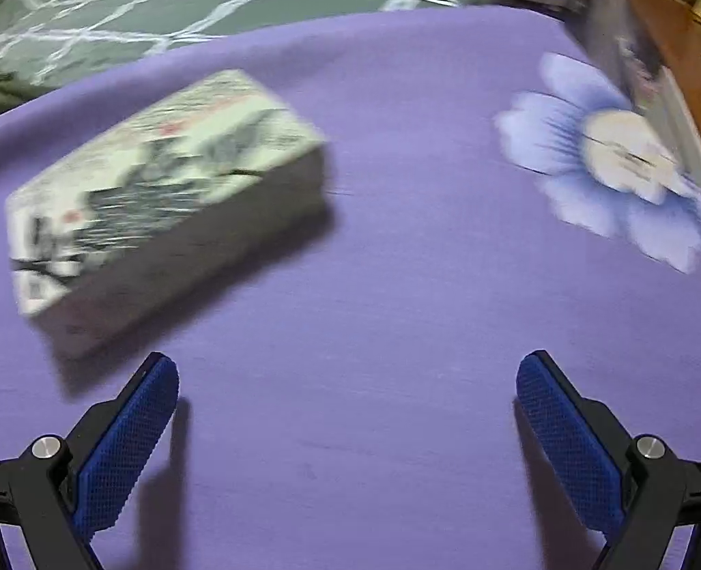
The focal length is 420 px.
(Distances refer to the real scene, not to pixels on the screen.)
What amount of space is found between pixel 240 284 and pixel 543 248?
4.33 inches

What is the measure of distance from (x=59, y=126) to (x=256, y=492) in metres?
0.199

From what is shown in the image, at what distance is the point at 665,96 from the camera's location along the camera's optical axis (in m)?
0.667

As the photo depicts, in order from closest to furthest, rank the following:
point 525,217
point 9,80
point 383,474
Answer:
1. point 383,474
2. point 525,217
3. point 9,80

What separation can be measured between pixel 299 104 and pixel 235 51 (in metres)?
0.049

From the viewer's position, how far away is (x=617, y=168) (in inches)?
6.44

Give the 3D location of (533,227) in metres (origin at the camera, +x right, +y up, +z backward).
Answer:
(0.070, 0.021, -0.150)

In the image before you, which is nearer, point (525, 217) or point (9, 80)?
point (525, 217)

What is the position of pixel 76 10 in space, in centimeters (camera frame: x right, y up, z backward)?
(-79.6, 76.9, -82.4)

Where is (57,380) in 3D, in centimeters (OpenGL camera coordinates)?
(-10.3, -3.7, -12.0)

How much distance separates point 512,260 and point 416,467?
7.9cm

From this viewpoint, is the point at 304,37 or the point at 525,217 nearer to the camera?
the point at 525,217

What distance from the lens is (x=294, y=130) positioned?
13.5 centimetres

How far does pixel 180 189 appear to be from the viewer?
122 mm

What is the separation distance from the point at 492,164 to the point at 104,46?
82.5cm

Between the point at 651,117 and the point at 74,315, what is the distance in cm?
110.3

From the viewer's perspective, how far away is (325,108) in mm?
183

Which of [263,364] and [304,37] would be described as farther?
[304,37]

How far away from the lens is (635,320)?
12.7cm

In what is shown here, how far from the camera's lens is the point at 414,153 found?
0.558 ft

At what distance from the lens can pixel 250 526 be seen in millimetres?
100

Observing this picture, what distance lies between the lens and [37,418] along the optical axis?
11.2 cm

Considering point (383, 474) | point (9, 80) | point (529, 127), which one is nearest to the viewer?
point (383, 474)
